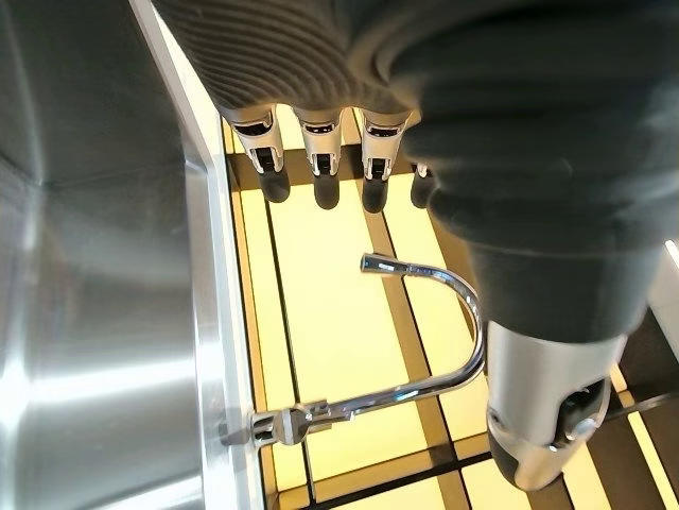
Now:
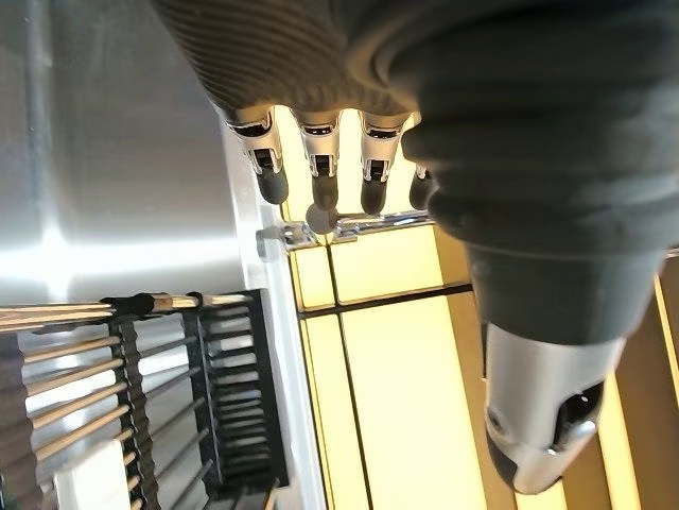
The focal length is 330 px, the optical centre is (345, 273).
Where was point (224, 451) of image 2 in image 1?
out of view
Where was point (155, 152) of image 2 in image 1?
[135, 340]
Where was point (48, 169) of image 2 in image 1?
[28, 365]
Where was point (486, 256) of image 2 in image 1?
on the gripper
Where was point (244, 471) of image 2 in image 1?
out of view
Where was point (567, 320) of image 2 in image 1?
on the gripper
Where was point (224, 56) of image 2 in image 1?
on the gripper
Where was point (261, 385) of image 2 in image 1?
out of view
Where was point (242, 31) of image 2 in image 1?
on the gripper
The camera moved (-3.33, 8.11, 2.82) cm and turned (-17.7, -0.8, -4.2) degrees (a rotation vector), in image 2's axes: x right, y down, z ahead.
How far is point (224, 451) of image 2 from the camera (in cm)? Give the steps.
Match in image 1: out of view, so can't triangulate
Estimated depth ≈ 37.2 cm
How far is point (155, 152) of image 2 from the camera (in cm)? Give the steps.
Match in image 1: (135, 340)
Lens distortion: small
Corrected for the turn = (135, 340) rotated by (17.7, 0.8, 4.2) degrees = (142, 222)
Parallax in y = 222 − 152 = 70 px
Pixels from centre = 222 − 273 = -51 px
Depth = (focal length × move down − pixels from centre × move ahead) / parallax = (330 × 8.11 − (-51) × 2.82) / 70 = (2676.3 − (-143.82)) / 70 = 2820.12 / 70 = 40.3 cm
